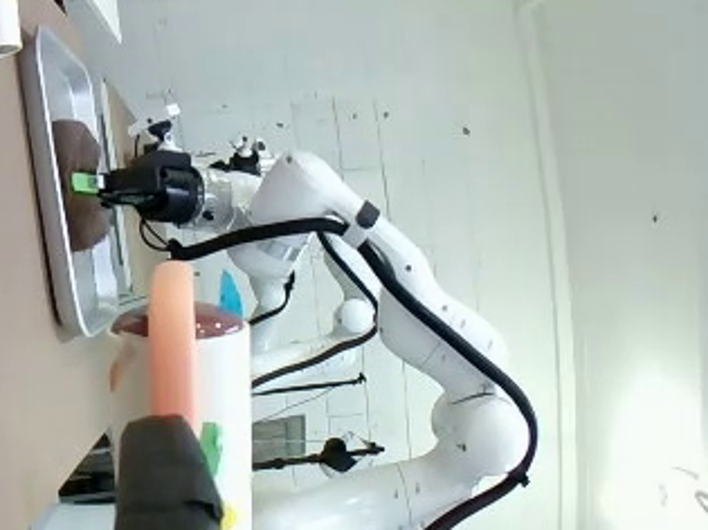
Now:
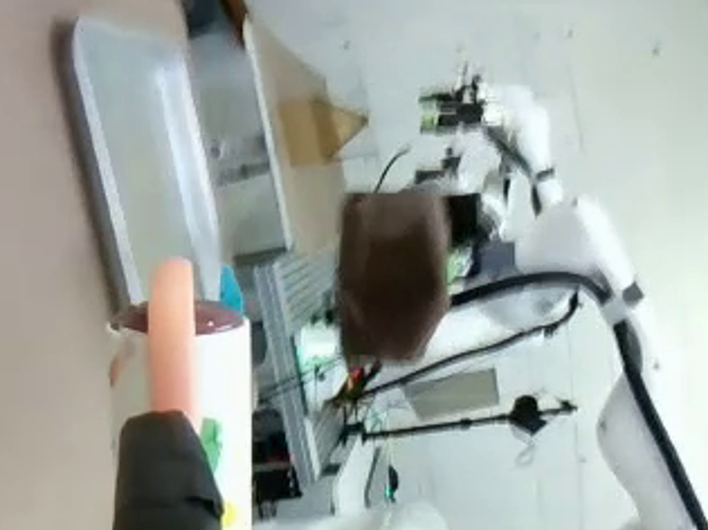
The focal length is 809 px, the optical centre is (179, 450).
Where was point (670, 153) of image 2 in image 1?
[474, 226]
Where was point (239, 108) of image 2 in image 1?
hidden
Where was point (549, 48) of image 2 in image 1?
[366, 126]
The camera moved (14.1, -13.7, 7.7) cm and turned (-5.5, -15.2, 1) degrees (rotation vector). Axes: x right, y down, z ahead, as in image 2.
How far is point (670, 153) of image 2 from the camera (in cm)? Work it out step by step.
In image 1: (474, 226)
Lens distortion: too large to triangulate
Estimated depth ~ 310.0 cm
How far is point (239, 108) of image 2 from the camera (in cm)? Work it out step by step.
In image 1: hidden, so can't triangulate
Estimated depth ~ 413.6 cm
